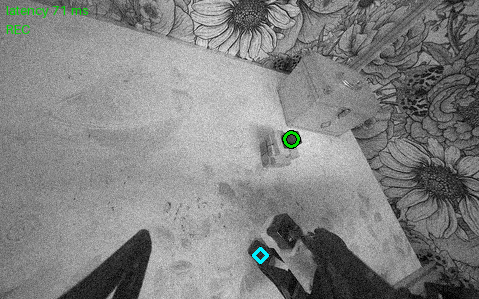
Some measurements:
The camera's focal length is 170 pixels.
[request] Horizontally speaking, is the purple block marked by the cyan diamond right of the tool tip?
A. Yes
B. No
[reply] A. Yes
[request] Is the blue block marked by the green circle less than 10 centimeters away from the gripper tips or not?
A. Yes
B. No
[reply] B. No
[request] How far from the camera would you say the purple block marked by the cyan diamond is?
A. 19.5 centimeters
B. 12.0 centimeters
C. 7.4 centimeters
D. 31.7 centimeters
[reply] D. 31.7 centimeters
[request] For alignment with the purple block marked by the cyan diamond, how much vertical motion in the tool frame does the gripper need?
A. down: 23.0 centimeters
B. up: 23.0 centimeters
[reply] A. down: 23.0 centimeters
